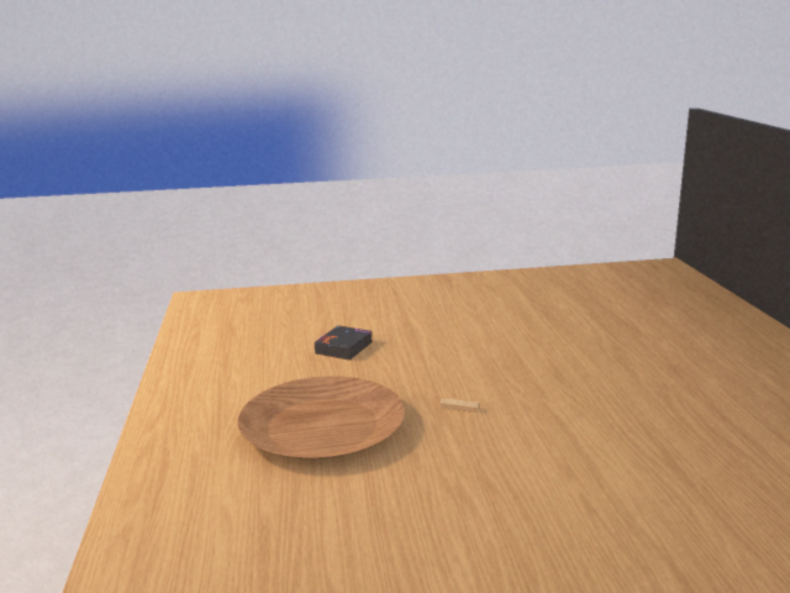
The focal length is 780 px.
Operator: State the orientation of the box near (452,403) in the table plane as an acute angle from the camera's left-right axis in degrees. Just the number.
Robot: 16
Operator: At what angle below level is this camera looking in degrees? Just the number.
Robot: 20
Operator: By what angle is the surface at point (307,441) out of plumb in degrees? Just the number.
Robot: 90
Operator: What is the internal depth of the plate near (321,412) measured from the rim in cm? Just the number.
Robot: 1.9
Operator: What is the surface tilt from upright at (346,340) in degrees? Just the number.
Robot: 89
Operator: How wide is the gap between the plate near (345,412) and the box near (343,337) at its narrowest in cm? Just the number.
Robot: 10.1
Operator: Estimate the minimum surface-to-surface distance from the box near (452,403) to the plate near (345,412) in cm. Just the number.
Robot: 5.8
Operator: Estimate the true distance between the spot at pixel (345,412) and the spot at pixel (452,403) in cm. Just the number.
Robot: 15.7
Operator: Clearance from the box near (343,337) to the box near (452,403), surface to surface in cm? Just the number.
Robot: 21.4
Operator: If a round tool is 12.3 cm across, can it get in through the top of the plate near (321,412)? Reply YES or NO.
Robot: YES.
